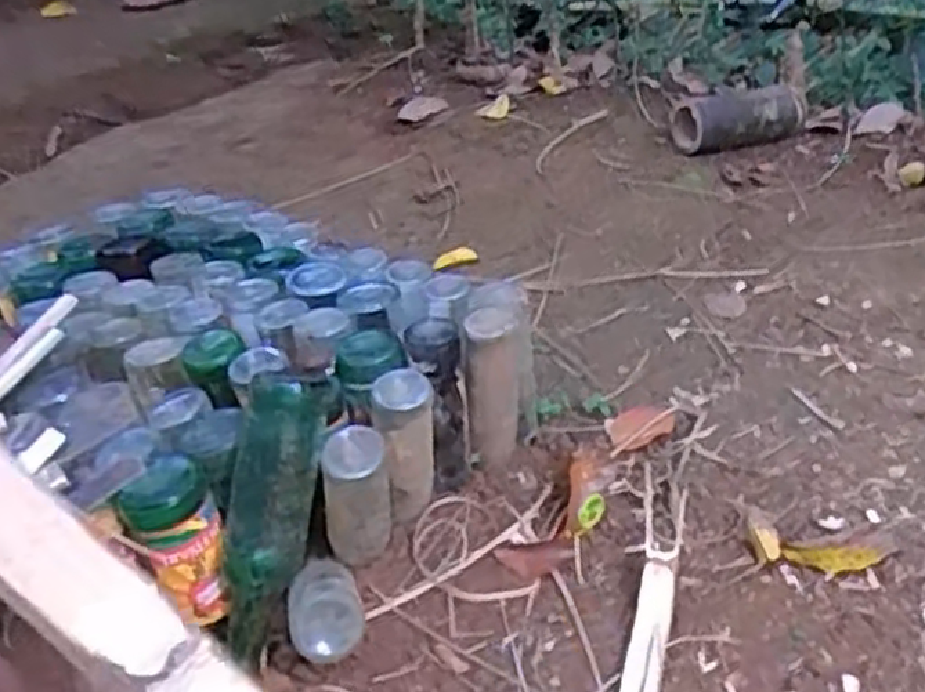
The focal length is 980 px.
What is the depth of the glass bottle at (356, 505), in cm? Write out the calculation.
Edge pixels: (350, 424), (363, 566)
Actual span: about 13.6 cm
Span in the image = sqrt((363 - 350)^2 + (566 - 424)^2) = 143 px
Depth = focal length * actual span / span in the image = 980 * 13.6 / 143 = 93.2 cm
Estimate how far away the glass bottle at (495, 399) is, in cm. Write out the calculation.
Edge pixels: (491, 307), (491, 471)
Actual span: about 18.2 cm
Span in the image = 471 - 307 = 164 px
Depth = focal length * actual span / span in the image = 980 * 18.2 / 164 = 108.8 cm
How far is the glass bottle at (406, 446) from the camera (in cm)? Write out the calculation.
Edge pixels: (401, 368), (405, 525)
Actual span: about 16.0 cm
Span in the image = sqrt((405 - 401)^2 + (525 - 368)^2) = 157 px
Depth = focal length * actual span / span in the image = 980 * 16.0 / 157 = 99.9 cm
